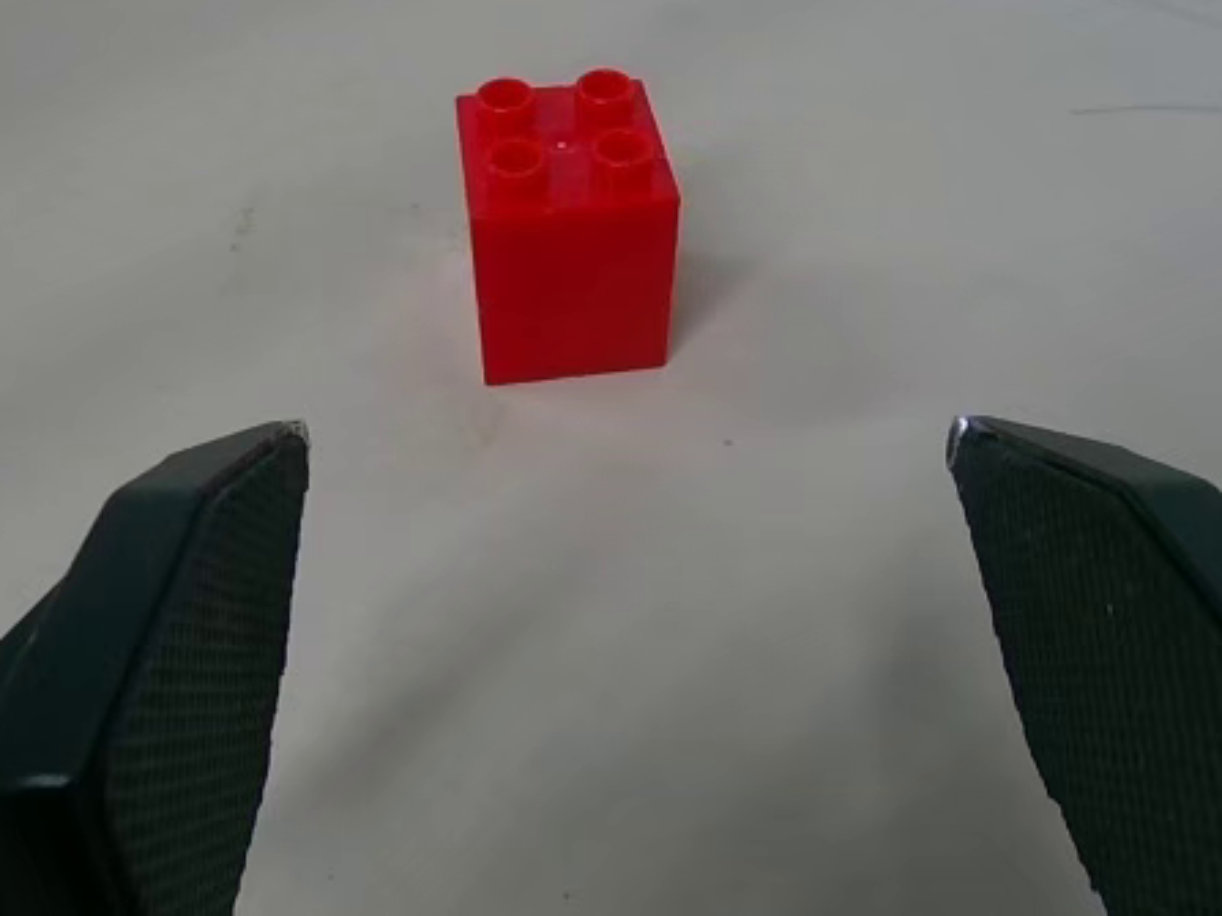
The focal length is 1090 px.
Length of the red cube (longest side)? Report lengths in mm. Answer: About 46 millimeters
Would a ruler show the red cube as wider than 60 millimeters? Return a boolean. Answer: False
